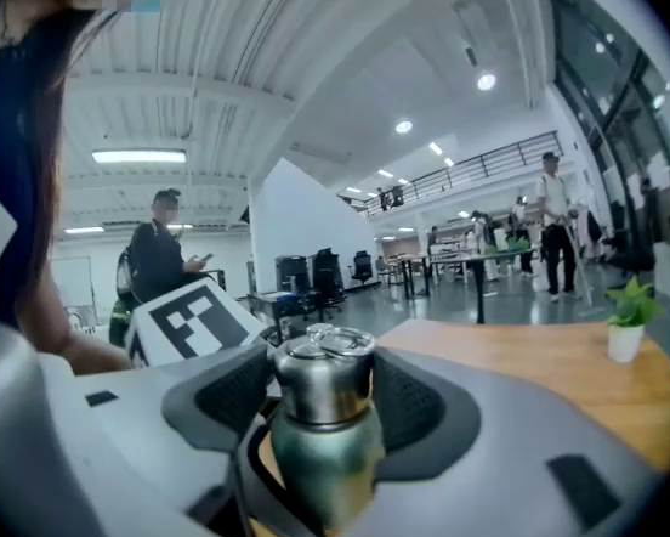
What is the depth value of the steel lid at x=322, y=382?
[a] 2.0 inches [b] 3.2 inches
b
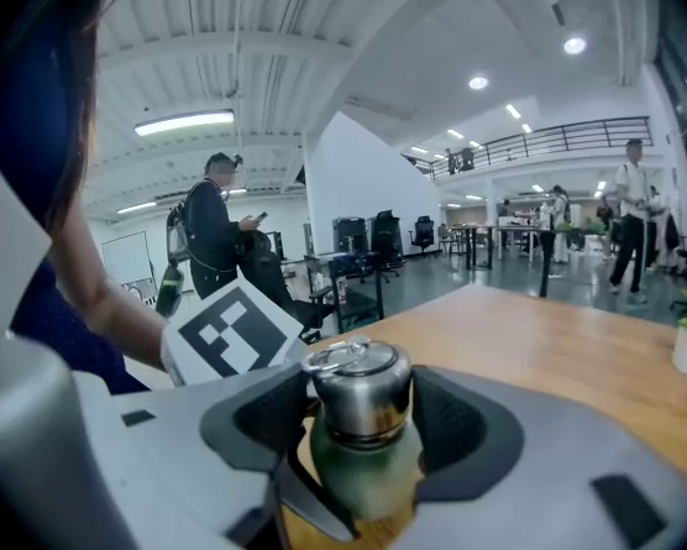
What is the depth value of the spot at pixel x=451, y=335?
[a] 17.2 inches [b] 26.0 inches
a
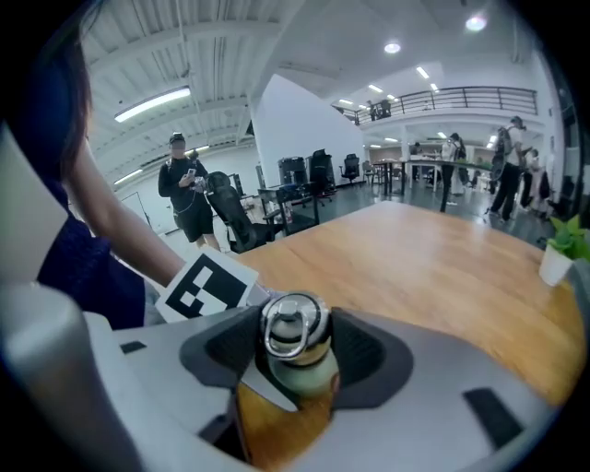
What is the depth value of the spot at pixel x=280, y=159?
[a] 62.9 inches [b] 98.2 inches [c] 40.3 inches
b
